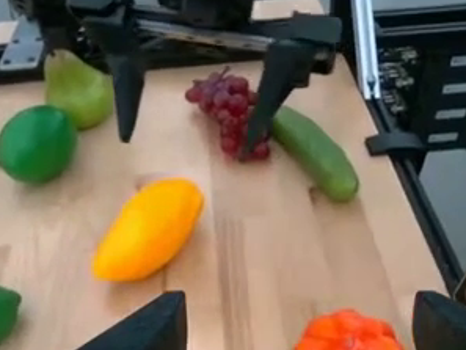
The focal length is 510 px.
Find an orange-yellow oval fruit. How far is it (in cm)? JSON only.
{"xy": [148, 234], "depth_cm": 40.5}
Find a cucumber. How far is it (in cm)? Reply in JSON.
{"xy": [308, 145], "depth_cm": 49.6}
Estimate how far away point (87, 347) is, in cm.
7.8
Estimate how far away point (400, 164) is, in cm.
52.0
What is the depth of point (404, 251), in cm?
43.9
